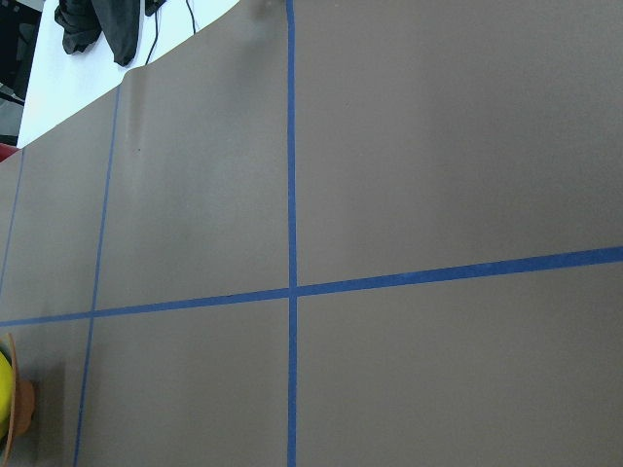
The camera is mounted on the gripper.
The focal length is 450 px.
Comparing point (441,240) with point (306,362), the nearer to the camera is point (441,240).
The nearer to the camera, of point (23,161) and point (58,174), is point (58,174).
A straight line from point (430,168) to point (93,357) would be 21.9 inches long.
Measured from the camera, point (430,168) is 15.2 inches away.
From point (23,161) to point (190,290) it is 27.9 inches.
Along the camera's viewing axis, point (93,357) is 26.0 inches out.
